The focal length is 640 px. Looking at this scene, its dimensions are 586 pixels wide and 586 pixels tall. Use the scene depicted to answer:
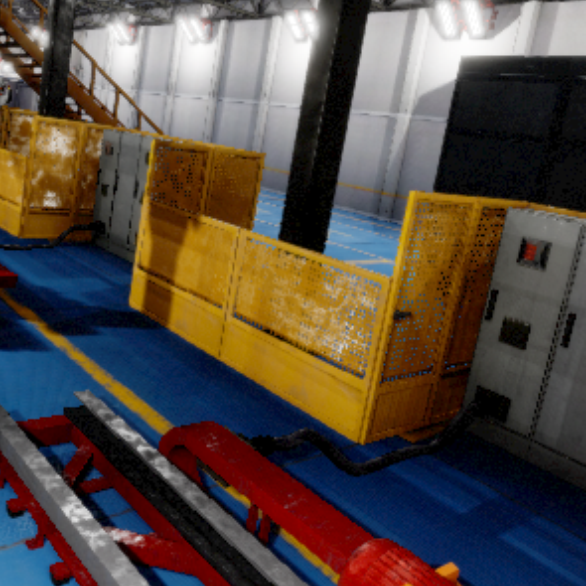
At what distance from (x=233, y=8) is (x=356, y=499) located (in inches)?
1106

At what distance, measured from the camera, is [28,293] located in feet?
26.6

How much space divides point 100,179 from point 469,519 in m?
8.94

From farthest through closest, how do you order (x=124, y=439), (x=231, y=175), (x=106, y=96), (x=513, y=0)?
(x=106, y=96), (x=513, y=0), (x=231, y=175), (x=124, y=439)

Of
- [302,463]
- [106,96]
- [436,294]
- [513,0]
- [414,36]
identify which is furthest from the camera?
[106,96]

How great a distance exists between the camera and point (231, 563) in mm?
3447

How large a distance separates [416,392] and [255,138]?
1000 inches

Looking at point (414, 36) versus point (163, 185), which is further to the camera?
point (414, 36)

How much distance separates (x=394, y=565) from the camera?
2.17 meters

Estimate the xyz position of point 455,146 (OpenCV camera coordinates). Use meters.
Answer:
(3.01, -2.85, 12.36)

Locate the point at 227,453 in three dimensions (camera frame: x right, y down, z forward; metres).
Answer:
(-0.42, 0.95, 3.91)

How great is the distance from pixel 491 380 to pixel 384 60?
21245 mm

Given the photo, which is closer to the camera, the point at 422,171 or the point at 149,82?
the point at 422,171

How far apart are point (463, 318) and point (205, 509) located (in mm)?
3670

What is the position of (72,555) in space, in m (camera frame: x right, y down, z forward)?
(-1.24, 1.44, 3.54)

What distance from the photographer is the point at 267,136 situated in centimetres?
2980

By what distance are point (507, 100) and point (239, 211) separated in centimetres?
556

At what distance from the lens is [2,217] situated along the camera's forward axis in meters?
11.7

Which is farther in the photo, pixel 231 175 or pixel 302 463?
pixel 231 175

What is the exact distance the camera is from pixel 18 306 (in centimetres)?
752

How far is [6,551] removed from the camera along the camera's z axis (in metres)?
3.56

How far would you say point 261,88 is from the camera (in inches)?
1165

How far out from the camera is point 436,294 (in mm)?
6043
